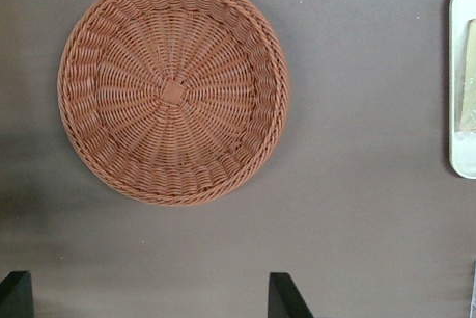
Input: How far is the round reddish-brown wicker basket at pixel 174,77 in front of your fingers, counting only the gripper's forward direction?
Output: Roughly 0.397m
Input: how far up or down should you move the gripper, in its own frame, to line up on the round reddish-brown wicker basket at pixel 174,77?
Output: Up by 0.085m
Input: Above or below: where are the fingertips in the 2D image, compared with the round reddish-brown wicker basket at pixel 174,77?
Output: Below
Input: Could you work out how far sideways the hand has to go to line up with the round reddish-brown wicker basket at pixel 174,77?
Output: Right by 0.003m
